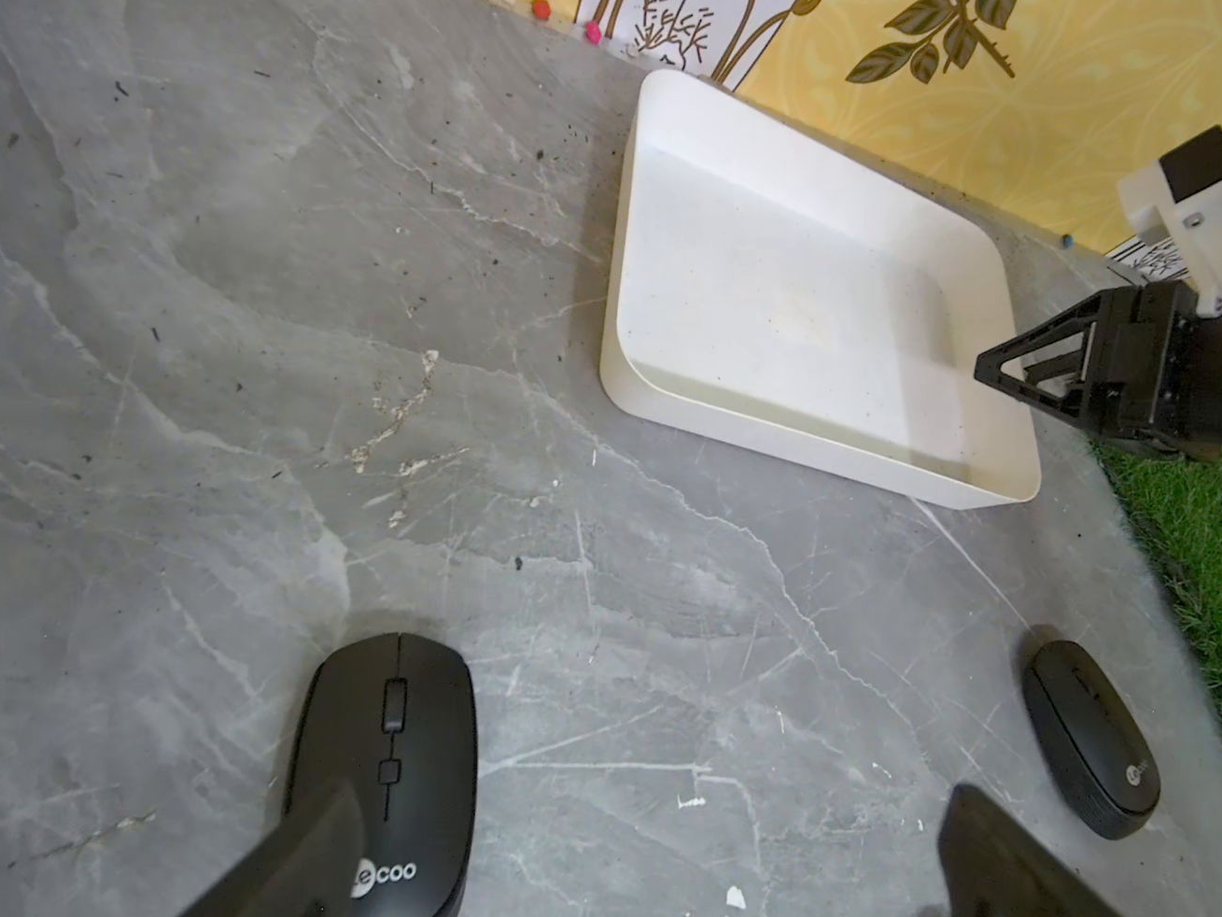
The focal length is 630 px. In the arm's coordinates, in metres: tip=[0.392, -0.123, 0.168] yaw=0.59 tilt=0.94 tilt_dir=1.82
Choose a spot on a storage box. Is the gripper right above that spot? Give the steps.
Storage box: at (799, 310)
Going straight down, the gripper lands at: (468, 778)
Offset right in the image ≈ 0.183 m
Offset up in the image ≈ 0.245 m
Image right, in the arm's axes = (cos(yaw), sin(yaw)) = (cos(0.59), sin(0.59)) = (0.831, 0.556)
Image up, in the arm's axes = (-sin(yaw), cos(yaw)) = (-0.556, 0.831)
Move = offset right * image right + offset up * image up = 0.183 * (0.831, 0.556) + 0.245 * (-0.556, 0.831) = (0.016, 0.305) m
Target = tip + move = (0.392, -0.123) + (0.016, 0.305) = (0.408, 0.182) m
Length of the move = sqrt(0.016^2 + 0.305^2) = 0.305 m
Lined up (within 0.02 m)? 0.305 >= 0.02, so no
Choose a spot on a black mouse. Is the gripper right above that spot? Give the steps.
Black mouse: at (385, 782)
Going straight down, the gripper lands at: (468, 778)
Offset right in the image ≈ -0.027 m
Offset up in the image ≈ 0.000 m
Image right, in the arm's axes = (cos(yaw), sin(yaw)) = (cos(0.59), sin(0.59)) = (0.831, 0.556)
Image up, in the arm's axes = (-sin(yaw), cos(yaw)) = (-0.556, 0.831)
Move = offset right * image right + offset up * image up = -0.027 * (0.831, 0.556) + 0.000 * (-0.556, 0.831) = (-0.022, -0.015) m
Target = tip + move = (0.392, -0.123) + (-0.022, -0.015) = (0.370, -0.138) m
Length of the move = sqrt((-0.022)^2 + (-0.015)^2) = 0.027 m
Lined up (within 0.02 m)? 0.027 >= 0.02, so no
